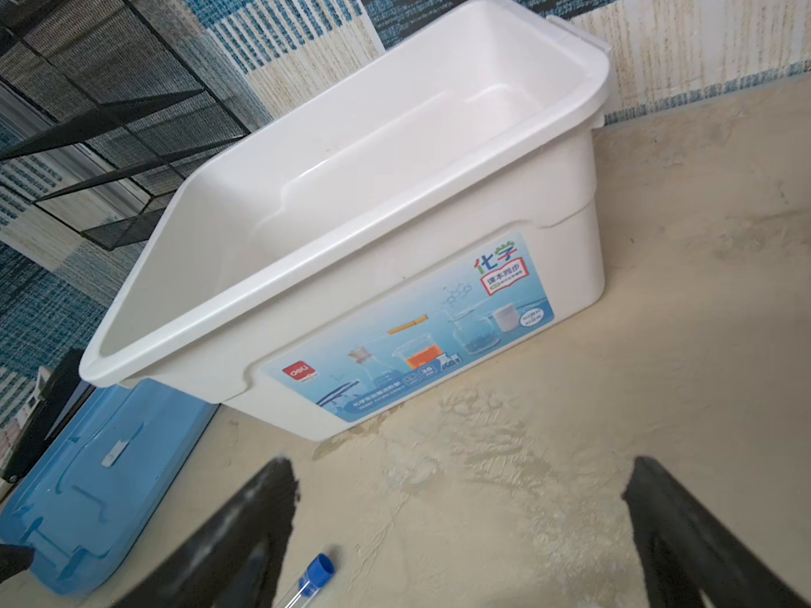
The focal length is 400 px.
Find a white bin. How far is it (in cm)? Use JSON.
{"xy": [369, 289], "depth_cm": 22.7}
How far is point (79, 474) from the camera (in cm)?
44.3
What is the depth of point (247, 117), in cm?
58.7
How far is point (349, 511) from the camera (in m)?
0.291
